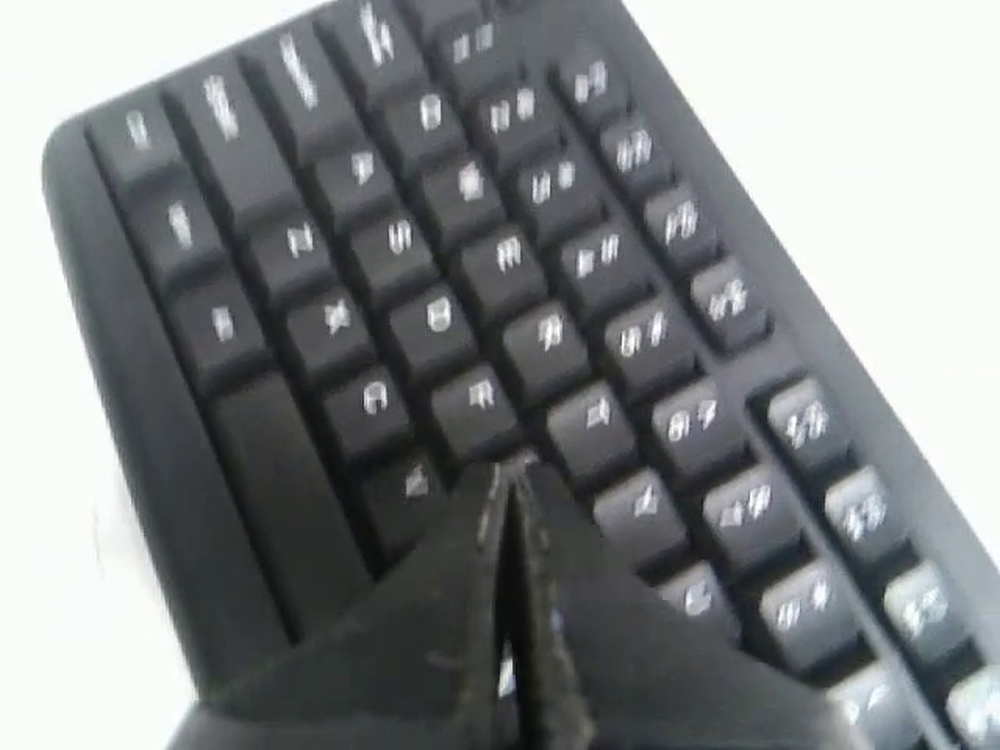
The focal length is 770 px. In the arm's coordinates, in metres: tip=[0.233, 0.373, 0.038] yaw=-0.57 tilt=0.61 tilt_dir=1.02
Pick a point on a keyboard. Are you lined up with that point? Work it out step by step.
Keyboard: pixel (400, 242)
Going straight down, the gripper lands at: (505, 557)
Gap right in the picture ≈ -0.023 m
Gap up in the picture ≈ 0.064 m
Picture right, in the arm's axes = (cos(yaw), sin(yaw)) = (cos(-0.57), sin(-0.57)) = (0.842, -0.540)
Picture up, in the arm's axes = (-sin(yaw), cos(yaw)) = (0.540, 0.842)
Move = gap right × picture right + gap up × picture up = -0.023 × (0.842, -0.540) + 0.064 × (0.540, 0.842) = (0.015, 0.066) m
Target = tip + move = (0.233, 0.373) + (0.015, 0.066) = (0.248, 0.439) m
Distance to move = √(0.015² + 0.066²) = 0.068 m
Lined up (within 0.02 m)? 0.068 ≥ 0.02, so no
